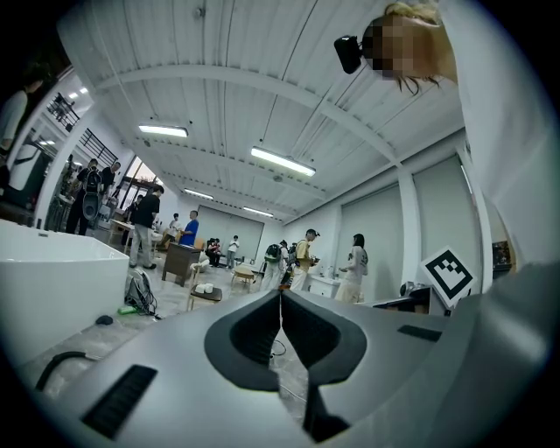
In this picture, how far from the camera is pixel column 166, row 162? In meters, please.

about 3.19 metres

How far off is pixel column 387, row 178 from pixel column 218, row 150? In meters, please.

about 3.43 metres

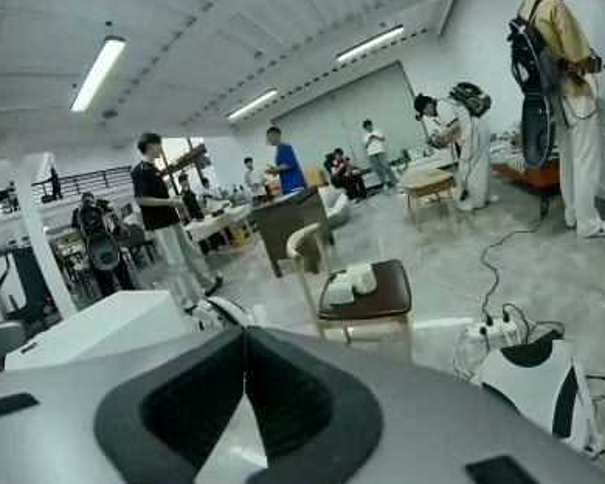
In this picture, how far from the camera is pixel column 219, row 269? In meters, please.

about 3.27 metres

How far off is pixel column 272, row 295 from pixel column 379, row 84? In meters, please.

about 4.66 metres

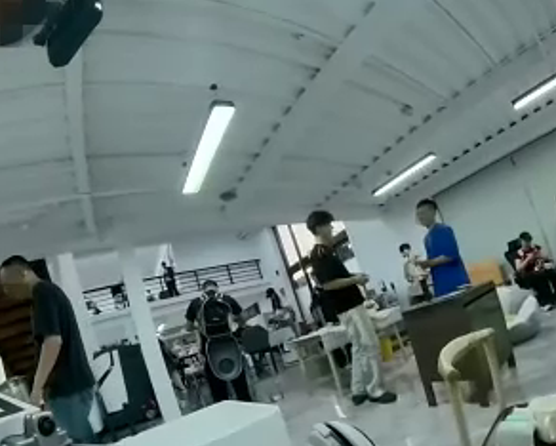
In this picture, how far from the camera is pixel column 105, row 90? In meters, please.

about 2.05 metres

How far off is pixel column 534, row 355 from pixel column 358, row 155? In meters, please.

about 3.29 metres

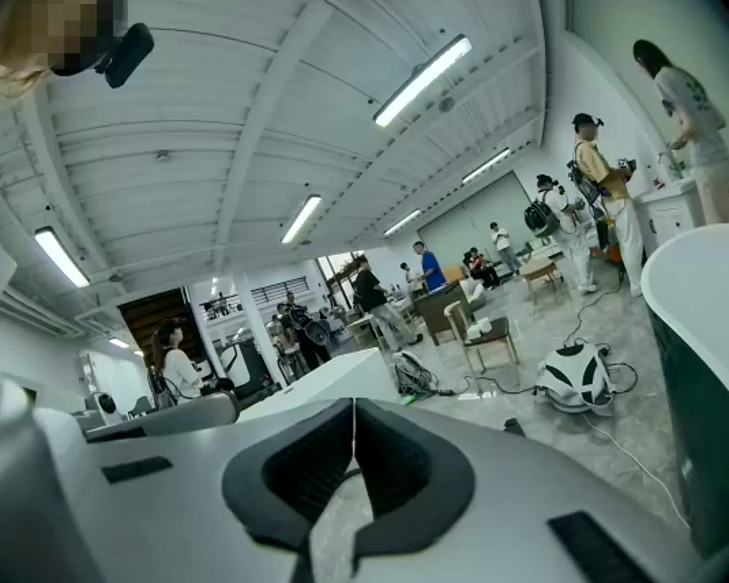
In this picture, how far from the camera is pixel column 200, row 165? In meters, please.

about 1.53 metres

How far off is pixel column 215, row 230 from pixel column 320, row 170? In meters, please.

about 1.81 metres

